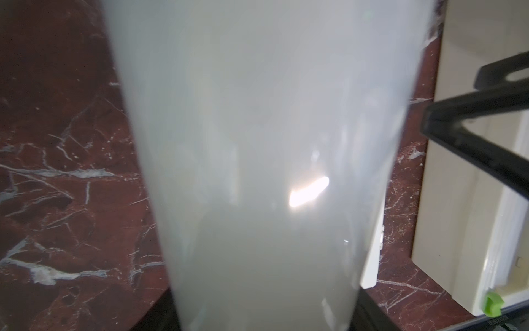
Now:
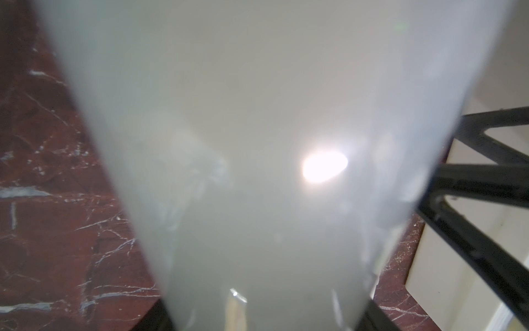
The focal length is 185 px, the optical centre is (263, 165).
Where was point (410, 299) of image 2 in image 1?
[419, 274]
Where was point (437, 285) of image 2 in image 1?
[437, 249]
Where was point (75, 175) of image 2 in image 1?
[133, 158]
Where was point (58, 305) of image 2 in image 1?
[113, 273]
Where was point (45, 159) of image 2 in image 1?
[114, 147]
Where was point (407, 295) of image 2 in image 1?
[416, 270]
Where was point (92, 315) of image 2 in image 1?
[138, 283]
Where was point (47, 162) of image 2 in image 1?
[115, 148]
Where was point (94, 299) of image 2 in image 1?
[140, 268]
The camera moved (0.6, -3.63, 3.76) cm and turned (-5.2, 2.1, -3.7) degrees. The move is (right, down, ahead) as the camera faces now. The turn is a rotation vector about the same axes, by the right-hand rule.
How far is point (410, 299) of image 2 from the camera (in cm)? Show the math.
Same point in image 1: (419, 274)
Lens distortion: small, but non-square pixels can throw off triangulation
Depth ≈ 26.6 cm
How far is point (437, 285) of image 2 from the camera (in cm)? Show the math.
Same point in image 1: (437, 249)
Lens distortion: small, but non-square pixels can throw off triangulation
Depth ≈ 20.7 cm
